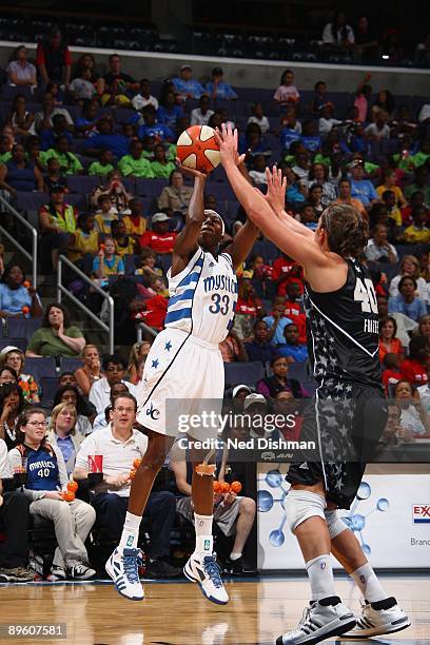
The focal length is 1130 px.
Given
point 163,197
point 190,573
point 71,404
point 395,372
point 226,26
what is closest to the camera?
point 190,573

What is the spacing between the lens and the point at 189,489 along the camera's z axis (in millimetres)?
10133

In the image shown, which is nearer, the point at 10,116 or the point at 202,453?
the point at 202,453

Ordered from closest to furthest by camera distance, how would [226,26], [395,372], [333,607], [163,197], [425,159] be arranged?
[333,607]
[395,372]
[163,197]
[425,159]
[226,26]

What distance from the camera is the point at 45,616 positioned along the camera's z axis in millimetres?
7082

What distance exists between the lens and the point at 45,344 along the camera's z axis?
12.9 metres

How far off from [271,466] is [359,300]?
460 centimetres

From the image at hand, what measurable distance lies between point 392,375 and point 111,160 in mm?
6251

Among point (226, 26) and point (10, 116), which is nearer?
point (10, 116)

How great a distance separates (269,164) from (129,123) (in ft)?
7.97

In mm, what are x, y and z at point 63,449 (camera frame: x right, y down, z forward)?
(-1410, 1184, 10578)

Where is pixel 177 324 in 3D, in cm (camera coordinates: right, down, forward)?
(-23, 1, 711)

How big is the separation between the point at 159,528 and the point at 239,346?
4063 mm

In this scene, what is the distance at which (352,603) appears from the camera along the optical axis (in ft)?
26.0

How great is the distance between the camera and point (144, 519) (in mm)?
9898

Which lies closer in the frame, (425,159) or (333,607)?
(333,607)

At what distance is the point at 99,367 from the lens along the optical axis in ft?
40.6

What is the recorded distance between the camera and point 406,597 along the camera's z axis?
8336mm

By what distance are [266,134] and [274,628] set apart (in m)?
14.0

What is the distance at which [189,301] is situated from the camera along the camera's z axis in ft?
23.1

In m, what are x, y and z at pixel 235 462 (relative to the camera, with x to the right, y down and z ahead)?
(0.19, 1.29, 10.48)

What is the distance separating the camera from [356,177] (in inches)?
733

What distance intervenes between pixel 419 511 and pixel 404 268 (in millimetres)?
6001
